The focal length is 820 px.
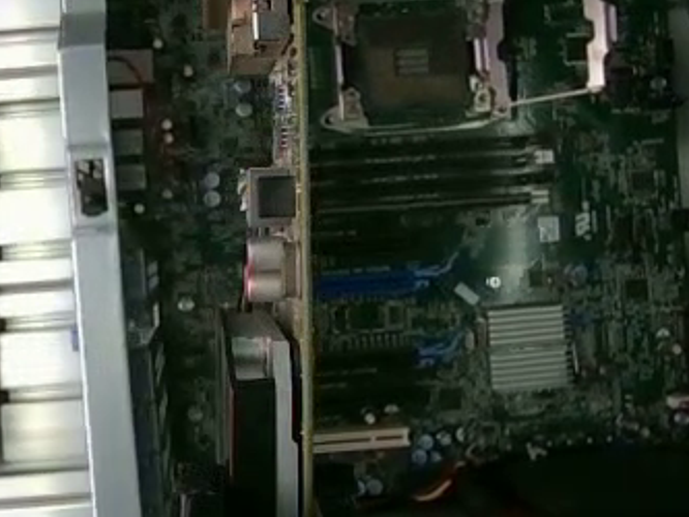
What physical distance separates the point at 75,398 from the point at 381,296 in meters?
0.176

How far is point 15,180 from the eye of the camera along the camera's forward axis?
1.406ft

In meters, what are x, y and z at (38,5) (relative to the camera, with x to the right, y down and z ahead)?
(-0.168, -0.140, 0.426)

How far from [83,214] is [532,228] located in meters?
0.264

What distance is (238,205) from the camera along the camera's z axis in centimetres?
42.8

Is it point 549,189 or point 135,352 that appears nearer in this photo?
point 135,352

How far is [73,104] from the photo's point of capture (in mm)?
271

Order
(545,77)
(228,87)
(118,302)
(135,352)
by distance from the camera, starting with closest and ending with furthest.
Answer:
(118,302) → (135,352) → (228,87) → (545,77)

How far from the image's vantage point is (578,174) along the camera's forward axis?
46.0 cm

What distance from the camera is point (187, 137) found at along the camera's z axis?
1.379 ft

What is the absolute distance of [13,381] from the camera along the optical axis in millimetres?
430

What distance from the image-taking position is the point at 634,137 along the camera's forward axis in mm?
466

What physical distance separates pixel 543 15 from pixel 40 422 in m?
0.353

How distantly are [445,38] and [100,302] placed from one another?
256 mm

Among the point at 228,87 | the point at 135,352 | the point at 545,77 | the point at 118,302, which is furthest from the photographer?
the point at 545,77

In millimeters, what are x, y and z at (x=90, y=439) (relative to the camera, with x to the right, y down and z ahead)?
(-88, 63, 274)

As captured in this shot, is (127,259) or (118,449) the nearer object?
(118,449)

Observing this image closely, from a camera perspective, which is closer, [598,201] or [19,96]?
[19,96]

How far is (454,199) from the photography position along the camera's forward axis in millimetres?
448

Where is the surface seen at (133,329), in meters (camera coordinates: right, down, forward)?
(-0.082, 0.028, 0.309)

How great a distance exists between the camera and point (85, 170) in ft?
0.892

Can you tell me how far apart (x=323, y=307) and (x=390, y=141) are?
9.5cm

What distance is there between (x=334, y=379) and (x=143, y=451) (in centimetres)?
14.8
